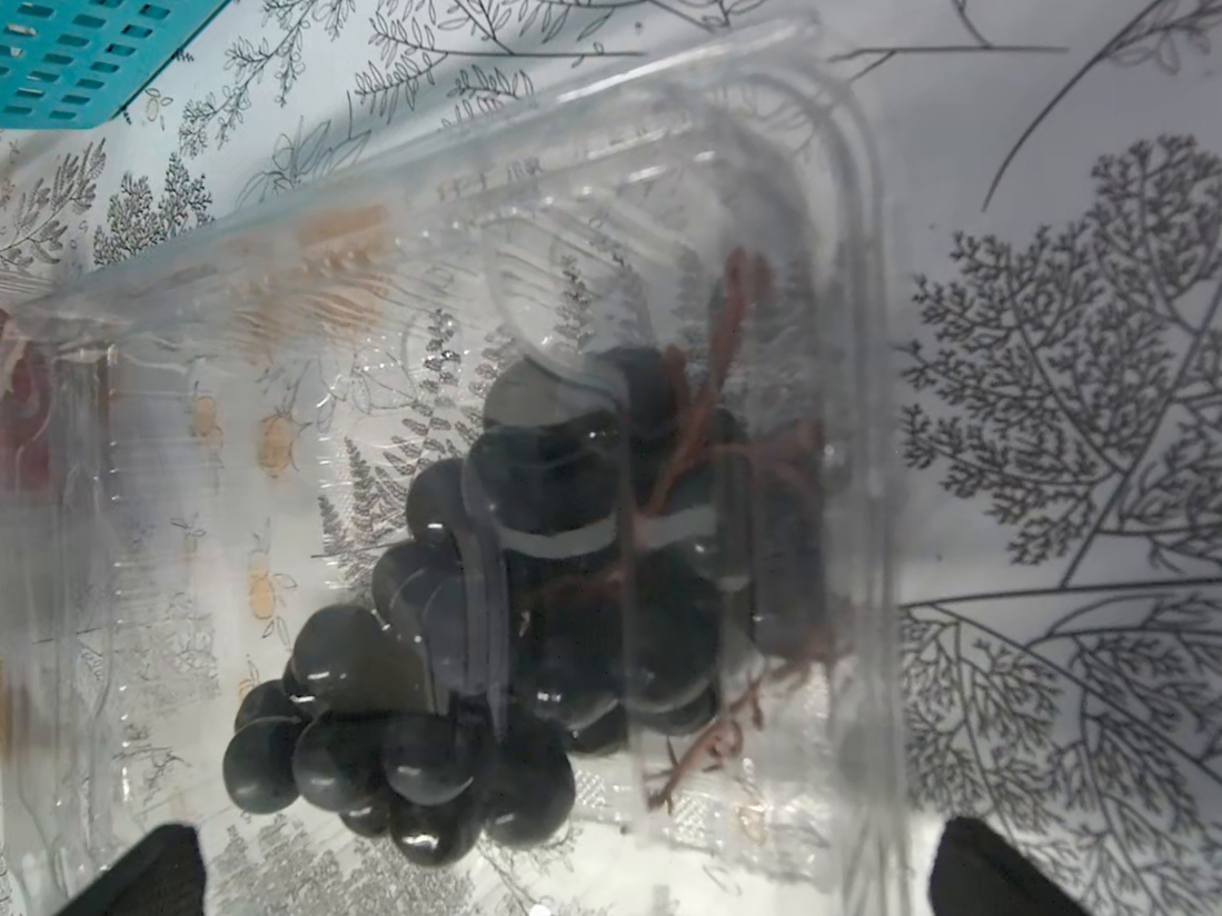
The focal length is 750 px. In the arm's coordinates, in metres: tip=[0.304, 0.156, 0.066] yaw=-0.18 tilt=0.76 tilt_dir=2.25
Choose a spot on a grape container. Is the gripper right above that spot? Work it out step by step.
Grape container: at (810, 287)
Going straight down, the gripper lands at: (739, 727)
Gap right in the image: about 0.014 m
Gap up in the image: about 0.076 m
Image right, in the arm's axes = (cos(yaw), sin(yaw)) = (cos(-0.18), sin(-0.18)) = (0.984, -0.179)
Image up, in the arm's axes = (-sin(yaw), cos(yaw)) = (0.179, 0.984)
Move = gap right * image right + gap up * image up = 0.014 * (0.984, -0.179) + 0.076 * (0.179, 0.984) = (0.027, 0.072) m
New position = tip + move = (0.304, 0.156) + (0.027, 0.072) = (0.331, 0.228) m
Length of the move = sqrt(0.027^2 + 0.072^2) = 0.077 m
Lined up (within 0.02 m)? 0.077 >= 0.02, so no
